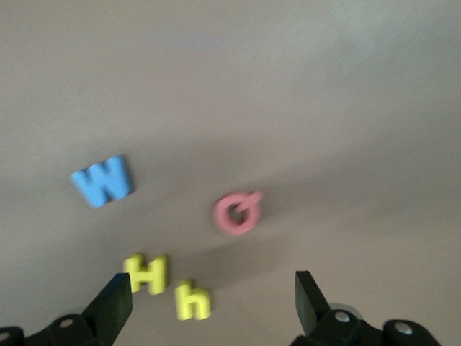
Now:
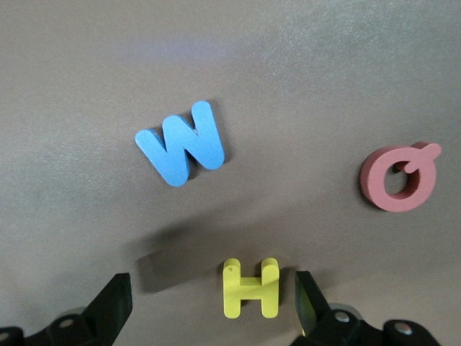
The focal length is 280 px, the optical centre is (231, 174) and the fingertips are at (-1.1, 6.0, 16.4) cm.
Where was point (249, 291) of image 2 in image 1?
[143, 276]
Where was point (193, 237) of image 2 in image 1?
[106, 239]
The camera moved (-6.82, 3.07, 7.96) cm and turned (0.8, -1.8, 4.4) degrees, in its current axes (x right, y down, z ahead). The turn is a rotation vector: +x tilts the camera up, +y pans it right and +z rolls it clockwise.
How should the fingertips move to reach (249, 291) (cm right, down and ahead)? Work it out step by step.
In image 1: (143, 276)
Lens distortion: small
Corrected for the turn = (143, 276) rotated by (-0.8, 1.8, -4.4) degrees = (160, 286)
Disparity in x = 160 − 249 = -89 px
Pixels from centre = 160 − 231 = -71 px
Depth = (focal length × move right − pixels from centre × move ahead) / disparity = (280 × (-6.82) − (-71) × 7.96) / (-89) = (-1909.6 − (-565.16)) / (-89) = -1344.44 / (-89) = 15.1 cm
Right of the camera = (x − centre x) × depth / focal length = (249 − 231) × 15.1 / 280 = 1.0 cm
Down from the camera = (y − centre y) × depth / focal length = (291 − 174) × 15.1 / 280 = 6.3 cm
From the fingertips = (right, down, depth) − fingertips = (1.0, 6.3, 15.1) − (-1.1, 6.0, 16.4) = (2.1, 0.3, -1.3) cm
Would closing now pinch that exact spot? maybe
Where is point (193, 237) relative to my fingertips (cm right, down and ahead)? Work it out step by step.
In image 1: (106, 239)
Lens distortion: small
Corrected for the turn = (106, 239) rotated by (-0.8, 1.8, -4.4) degrees = (121, 251)
Disparity in x = 121 − 193 = -72 px
Pixels from centre = 121 − 231 = -110 px
Depth = (focal length × move right − pixels from centre × move ahead) / disparity = (280 × (-6.82) − (-110) × 7.96) / (-72) = (-1909.6 − (-875.6)) / (-72) = -1034 / (-72) = 14.4 cm
Right of the camera = (x − centre x) × depth / focal length = (193 − 231) × 14.4 / 280 = -2.0 cm
Down from the camera = (y − centre y) × depth / focal length = (237 − 174) × 14.4 / 280 = 3.2 cm
From the fingertips = (right, down, depth) − fingertips = (-2.0, 3.2, 14.4) − (-1.1, 6.0, 16.4) = (-0.9, -2.8, -2.0) cm
Would closing now pinch that exact spot? no
